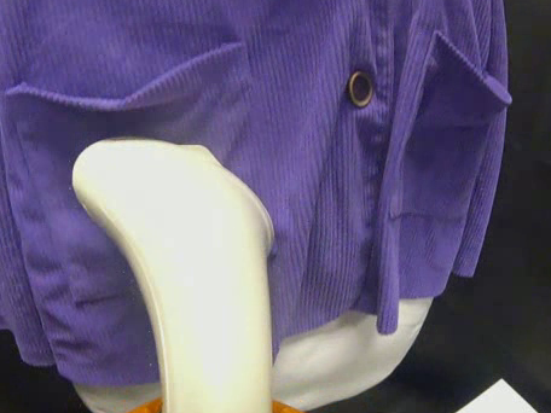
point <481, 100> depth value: 23.6 cm
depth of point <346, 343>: 32.4 cm
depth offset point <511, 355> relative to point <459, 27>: 43.3 cm
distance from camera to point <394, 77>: 22.1 cm
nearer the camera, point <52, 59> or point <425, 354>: point <52, 59>
